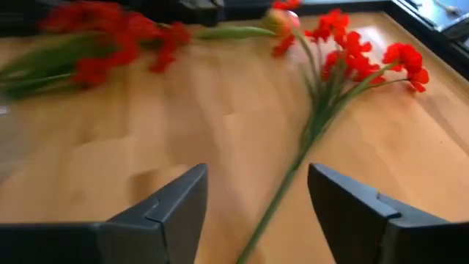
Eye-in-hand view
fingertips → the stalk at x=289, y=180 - 9.6 centimetres
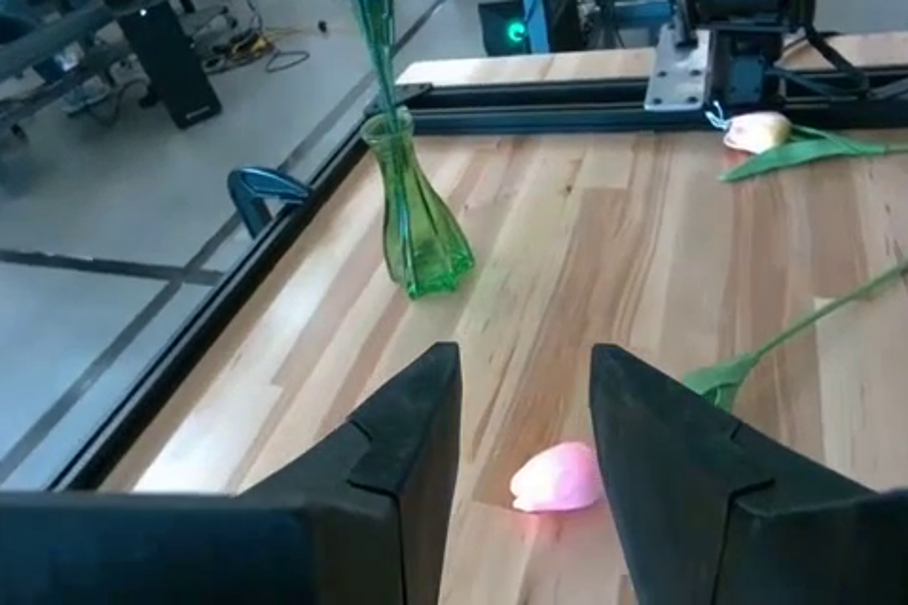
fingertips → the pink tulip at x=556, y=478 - 21.0 centimetres
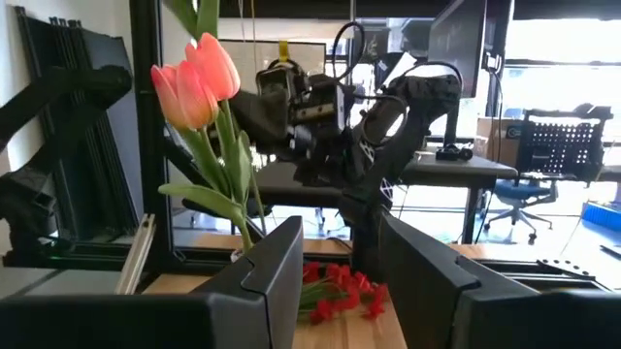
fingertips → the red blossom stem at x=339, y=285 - 37.0 centimetres
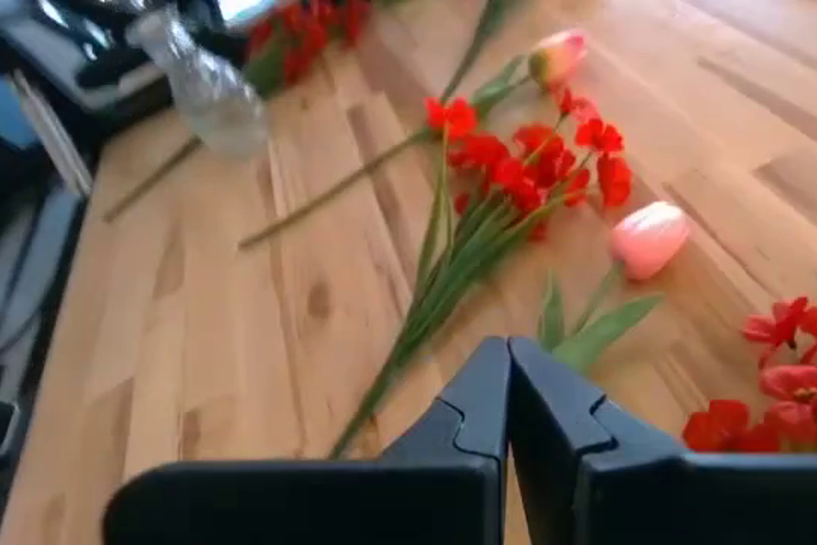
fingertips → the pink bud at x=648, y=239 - 18.5 centimetres
